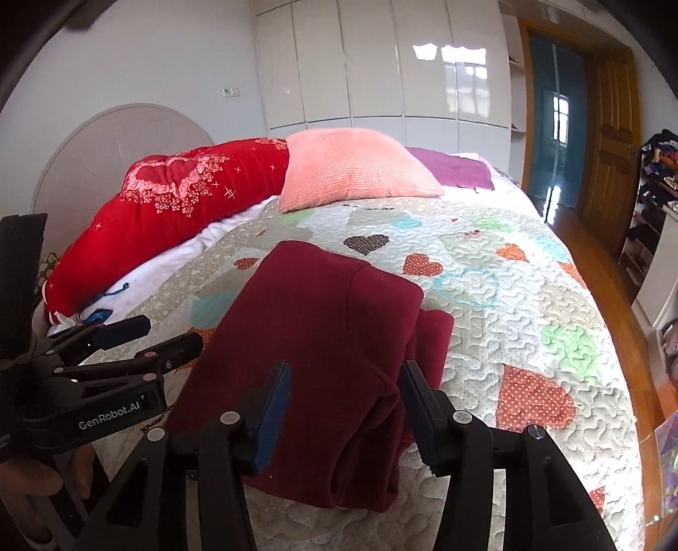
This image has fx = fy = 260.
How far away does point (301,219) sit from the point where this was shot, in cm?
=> That's 54.7 cm.
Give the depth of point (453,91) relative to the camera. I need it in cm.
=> Looks like 135.6 cm.
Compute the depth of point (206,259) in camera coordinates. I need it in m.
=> 0.466 m from the camera.
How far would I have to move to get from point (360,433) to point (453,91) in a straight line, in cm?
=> The distance is about 220.8 cm.
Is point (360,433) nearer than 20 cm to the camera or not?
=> Yes
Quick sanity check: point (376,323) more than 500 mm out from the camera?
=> No
